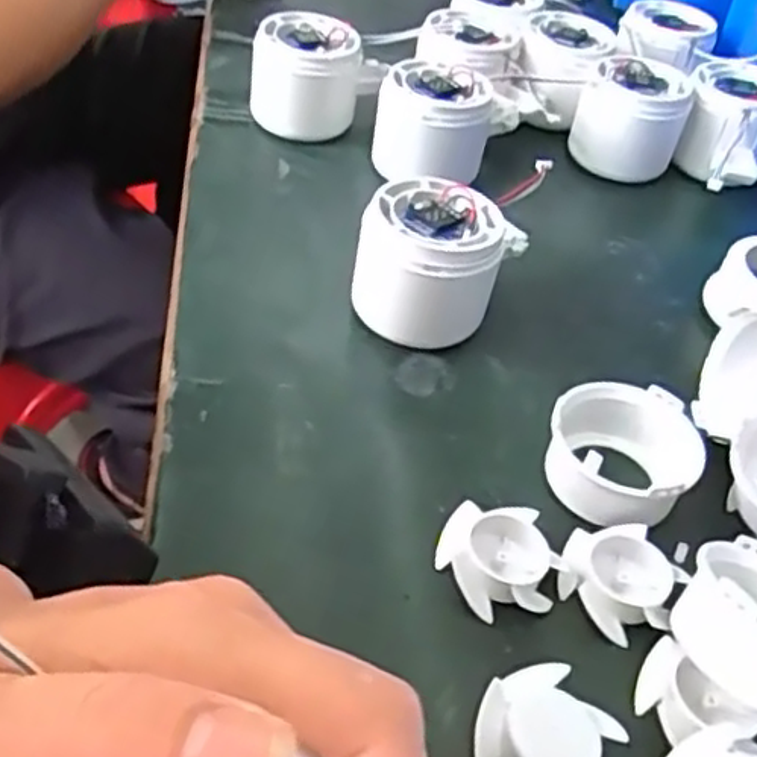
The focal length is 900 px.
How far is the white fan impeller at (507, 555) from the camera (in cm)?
29.7
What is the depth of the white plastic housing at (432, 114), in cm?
47.6
